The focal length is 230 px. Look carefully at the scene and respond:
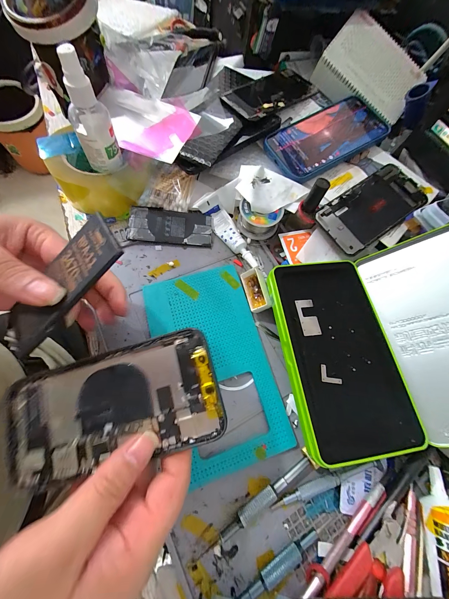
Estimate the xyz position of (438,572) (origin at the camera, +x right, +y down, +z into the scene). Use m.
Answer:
(0.167, 0.213, 0.179)

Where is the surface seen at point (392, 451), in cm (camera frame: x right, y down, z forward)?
(14.0, 12.7, 19.1)

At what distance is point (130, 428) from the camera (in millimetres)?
154

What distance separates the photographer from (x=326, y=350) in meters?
0.229

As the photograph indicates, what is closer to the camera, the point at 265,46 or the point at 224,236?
the point at 224,236

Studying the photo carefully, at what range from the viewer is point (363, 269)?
27.1 centimetres

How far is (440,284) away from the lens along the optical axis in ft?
0.748

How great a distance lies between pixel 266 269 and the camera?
0.292m

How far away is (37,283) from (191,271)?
157 mm

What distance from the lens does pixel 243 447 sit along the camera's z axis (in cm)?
20.9

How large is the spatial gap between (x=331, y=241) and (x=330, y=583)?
1.032 ft

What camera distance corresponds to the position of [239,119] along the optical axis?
0.957ft

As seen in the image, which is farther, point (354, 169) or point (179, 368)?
point (354, 169)

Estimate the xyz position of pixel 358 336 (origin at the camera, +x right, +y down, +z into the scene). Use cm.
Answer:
(14.0, 3.9, 23.9)

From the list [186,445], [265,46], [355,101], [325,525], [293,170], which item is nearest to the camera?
[186,445]

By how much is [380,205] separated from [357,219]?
1.68 inches

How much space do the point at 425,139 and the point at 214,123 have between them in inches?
11.65

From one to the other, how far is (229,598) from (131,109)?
0.500 metres

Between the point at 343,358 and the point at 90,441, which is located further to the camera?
the point at 343,358

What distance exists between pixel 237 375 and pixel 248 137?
0.982 feet

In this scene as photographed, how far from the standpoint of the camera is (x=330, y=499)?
206mm

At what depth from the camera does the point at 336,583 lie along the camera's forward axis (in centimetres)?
17.6

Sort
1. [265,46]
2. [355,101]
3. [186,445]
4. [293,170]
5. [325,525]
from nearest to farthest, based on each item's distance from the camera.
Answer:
[186,445] → [325,525] → [293,170] → [355,101] → [265,46]
